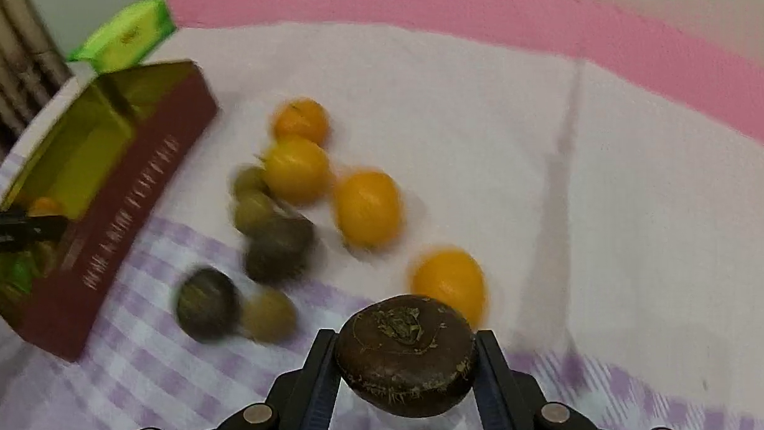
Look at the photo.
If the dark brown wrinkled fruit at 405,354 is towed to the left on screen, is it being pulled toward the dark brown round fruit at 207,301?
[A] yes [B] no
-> [A]
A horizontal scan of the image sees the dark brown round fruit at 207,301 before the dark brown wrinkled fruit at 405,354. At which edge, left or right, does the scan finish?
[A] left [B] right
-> [B]
